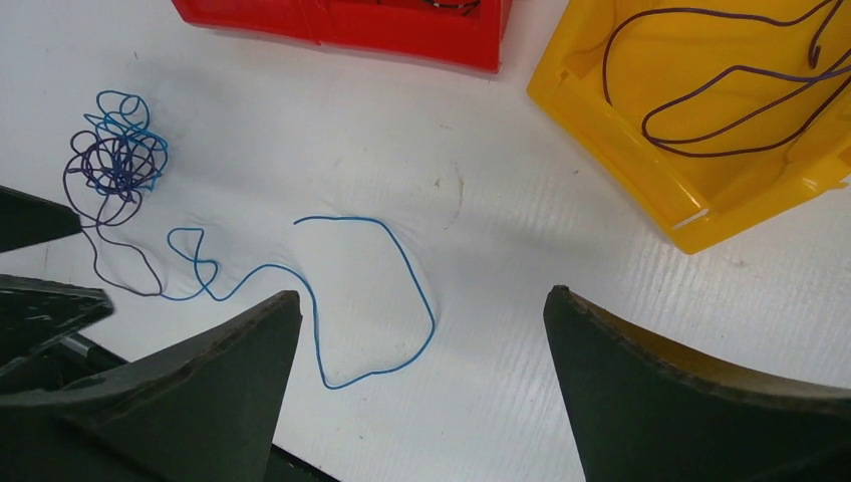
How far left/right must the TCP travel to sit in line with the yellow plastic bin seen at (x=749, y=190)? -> Right 144 millimetres.
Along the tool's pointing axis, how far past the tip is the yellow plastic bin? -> 54 millimetres.
